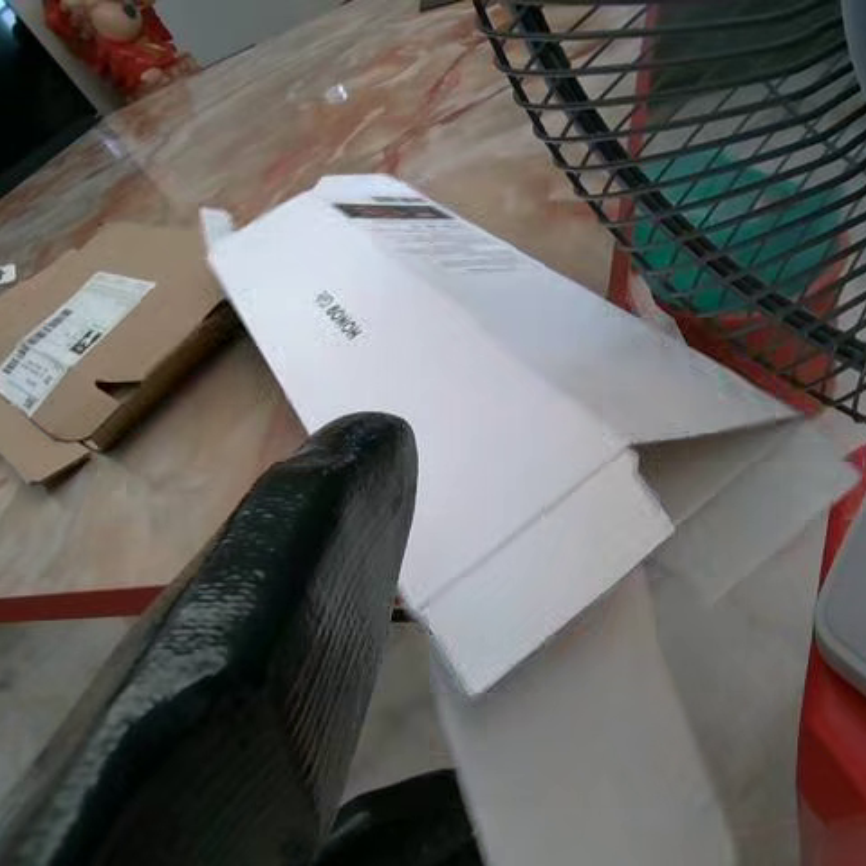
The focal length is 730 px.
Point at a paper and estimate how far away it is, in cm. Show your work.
Position in the image: (29, 374)
Endpoints: (6, 398), (124, 276)
Size in pixels = sqrt((124 - 6)^2 + (398 - 276)^2) = 170 px
True size ≈ 9.1 cm
Distance from the camera = focal length * true size / size in pixels = 730 * 9.1 / 170 = 39.1 cm
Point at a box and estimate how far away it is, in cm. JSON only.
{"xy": [73, 352], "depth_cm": 37.2}
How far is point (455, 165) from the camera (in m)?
0.377
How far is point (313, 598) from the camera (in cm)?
6.3
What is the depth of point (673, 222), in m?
0.207
